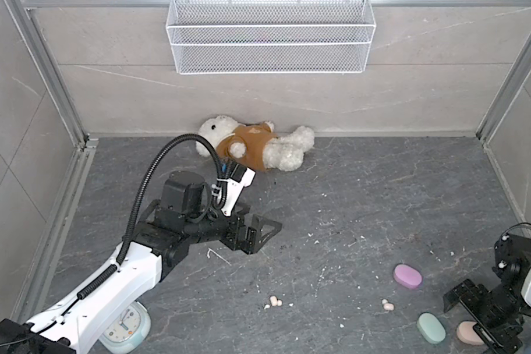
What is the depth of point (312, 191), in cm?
111.1
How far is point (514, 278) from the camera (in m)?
0.645
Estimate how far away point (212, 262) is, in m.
0.977
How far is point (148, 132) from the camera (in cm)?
126.4
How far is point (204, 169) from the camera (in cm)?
115.5
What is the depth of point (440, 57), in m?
1.078
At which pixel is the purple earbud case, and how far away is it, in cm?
(405, 275), 93.4 cm
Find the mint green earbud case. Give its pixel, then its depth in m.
(429, 326), 0.861 m
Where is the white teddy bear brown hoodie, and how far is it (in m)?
(257, 145), 1.083 m
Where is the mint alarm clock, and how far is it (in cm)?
(126, 335), 84.3 cm
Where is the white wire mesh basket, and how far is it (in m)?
(213, 40), 1.025 m
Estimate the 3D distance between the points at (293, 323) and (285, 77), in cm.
61.0
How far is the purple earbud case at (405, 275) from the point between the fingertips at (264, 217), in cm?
36.2
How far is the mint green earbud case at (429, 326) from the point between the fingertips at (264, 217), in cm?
40.8
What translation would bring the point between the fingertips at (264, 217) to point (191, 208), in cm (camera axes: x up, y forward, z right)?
2.9, -14.8, -11.3
